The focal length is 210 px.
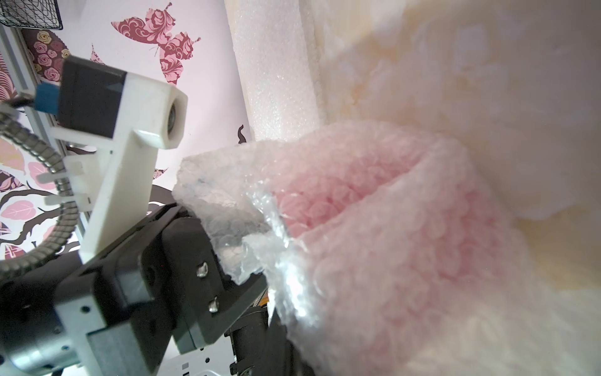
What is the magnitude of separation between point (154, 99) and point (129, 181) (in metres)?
0.041

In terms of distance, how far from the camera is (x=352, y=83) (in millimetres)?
162

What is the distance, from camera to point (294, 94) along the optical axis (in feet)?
0.845

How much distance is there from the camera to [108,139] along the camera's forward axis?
10.1cm

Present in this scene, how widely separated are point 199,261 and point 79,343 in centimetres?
5.0

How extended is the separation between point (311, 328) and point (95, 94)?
0.426 ft

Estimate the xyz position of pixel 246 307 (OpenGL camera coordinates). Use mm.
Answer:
(-29, -72, -129)

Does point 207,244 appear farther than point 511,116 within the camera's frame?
Yes

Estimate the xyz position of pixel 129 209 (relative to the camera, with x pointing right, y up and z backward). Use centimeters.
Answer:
(-8.9, -1.4, -11.4)

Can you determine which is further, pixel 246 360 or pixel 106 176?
pixel 246 360

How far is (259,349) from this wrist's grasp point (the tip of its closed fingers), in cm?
31.3

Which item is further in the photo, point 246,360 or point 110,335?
point 246,360

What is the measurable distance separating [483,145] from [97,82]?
0.578 feet

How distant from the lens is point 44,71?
0.464m

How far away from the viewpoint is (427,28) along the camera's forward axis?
104 millimetres

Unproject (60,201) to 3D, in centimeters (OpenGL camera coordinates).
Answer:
(-12.1, -0.9, -10.9)

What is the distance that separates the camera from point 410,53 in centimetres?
11.5

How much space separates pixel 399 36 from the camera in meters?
0.118

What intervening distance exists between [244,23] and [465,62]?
398mm

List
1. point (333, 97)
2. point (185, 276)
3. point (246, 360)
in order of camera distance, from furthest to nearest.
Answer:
point (246, 360) > point (333, 97) > point (185, 276)

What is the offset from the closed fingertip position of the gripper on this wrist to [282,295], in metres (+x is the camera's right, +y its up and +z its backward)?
(-0.005, 0.015, 0.024)

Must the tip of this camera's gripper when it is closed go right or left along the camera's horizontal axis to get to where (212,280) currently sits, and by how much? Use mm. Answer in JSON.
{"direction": "left", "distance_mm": 46}

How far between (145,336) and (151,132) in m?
0.086

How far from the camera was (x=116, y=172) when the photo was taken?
101 mm

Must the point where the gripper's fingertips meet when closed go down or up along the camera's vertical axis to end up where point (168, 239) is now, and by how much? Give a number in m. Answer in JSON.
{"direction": "up", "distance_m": 0.024}

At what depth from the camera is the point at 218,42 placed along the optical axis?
58.0 centimetres

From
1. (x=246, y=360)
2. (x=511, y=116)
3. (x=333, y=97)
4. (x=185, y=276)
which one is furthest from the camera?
(x=246, y=360)
